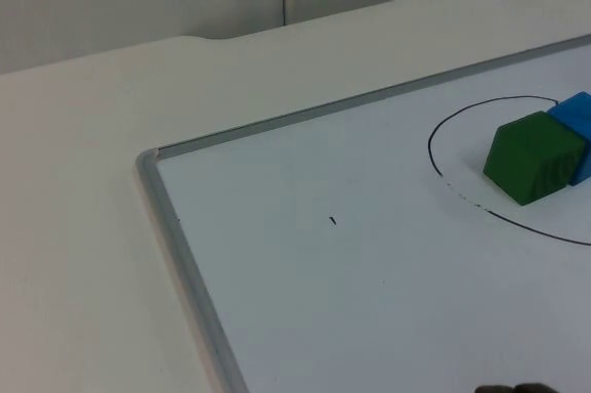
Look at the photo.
the green cube near (535, 156) measured width: 7 cm
depth of the green cube near (535, 156): 50 cm
